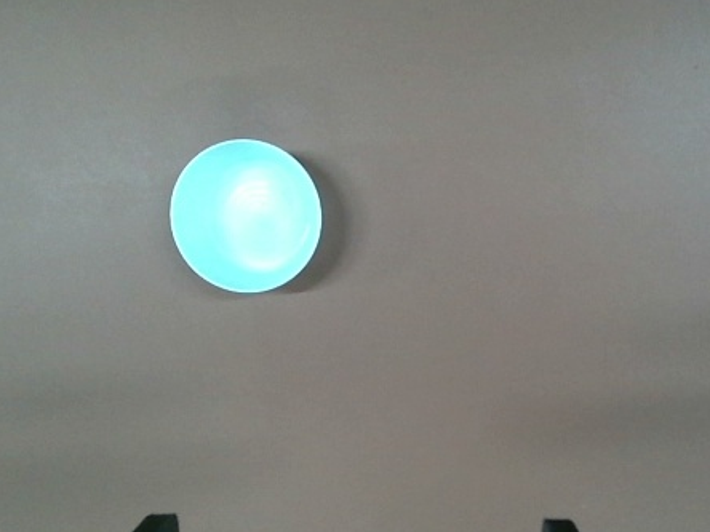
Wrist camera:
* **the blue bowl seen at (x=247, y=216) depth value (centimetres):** 53.3
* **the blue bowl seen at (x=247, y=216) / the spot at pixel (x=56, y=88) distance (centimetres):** 19.5
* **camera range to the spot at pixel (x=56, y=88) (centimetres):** 55.2
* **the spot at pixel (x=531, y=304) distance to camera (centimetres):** 51.8
